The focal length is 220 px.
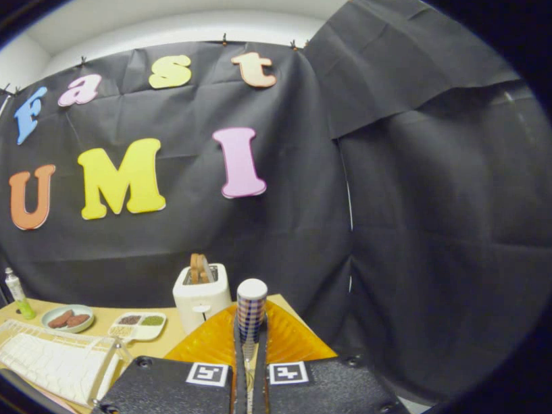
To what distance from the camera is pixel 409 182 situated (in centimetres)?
57.5

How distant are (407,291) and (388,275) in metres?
0.114

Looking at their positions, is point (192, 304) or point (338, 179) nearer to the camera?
point (192, 304)

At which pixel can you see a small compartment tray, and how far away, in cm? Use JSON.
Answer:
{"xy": [140, 326], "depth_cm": 41.5}

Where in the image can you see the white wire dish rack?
(48,363)

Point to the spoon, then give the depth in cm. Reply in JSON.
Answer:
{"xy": [251, 306], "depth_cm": 9.4}

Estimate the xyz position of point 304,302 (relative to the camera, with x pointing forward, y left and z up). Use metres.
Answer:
(0.848, -0.132, -0.464)

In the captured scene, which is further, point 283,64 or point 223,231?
point 283,64

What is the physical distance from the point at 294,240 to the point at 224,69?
3.170 ft

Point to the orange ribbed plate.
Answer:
(211, 346)

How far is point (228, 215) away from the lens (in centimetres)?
78.1

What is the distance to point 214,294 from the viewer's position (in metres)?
0.398

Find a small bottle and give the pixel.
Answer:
[17, 294]

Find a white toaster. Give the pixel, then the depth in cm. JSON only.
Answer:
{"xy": [201, 295], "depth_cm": 38.7}

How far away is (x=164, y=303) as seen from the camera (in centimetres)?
65.7

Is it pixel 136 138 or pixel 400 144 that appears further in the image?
pixel 136 138

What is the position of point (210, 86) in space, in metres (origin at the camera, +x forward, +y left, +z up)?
(0.799, 0.271, 0.630)

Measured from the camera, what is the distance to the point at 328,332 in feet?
2.921

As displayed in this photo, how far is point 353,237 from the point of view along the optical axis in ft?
2.920

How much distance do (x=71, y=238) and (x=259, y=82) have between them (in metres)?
1.118

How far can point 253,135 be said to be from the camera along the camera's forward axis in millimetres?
825

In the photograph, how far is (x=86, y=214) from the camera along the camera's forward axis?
1.914ft

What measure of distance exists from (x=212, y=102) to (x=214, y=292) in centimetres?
83.0
